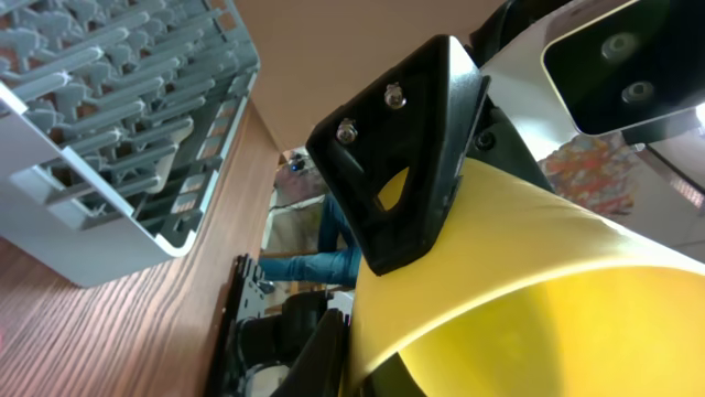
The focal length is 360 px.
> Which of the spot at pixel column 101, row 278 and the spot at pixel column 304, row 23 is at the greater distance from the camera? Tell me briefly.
Looks like the spot at pixel column 304, row 23.
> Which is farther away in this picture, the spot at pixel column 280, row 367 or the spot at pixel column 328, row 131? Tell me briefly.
That would be the spot at pixel column 280, row 367.
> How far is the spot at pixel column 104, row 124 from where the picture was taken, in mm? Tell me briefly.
Roughly 342 millimeters from the viewpoint.
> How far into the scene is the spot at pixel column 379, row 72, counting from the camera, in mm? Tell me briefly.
Maybe 781 millimeters.
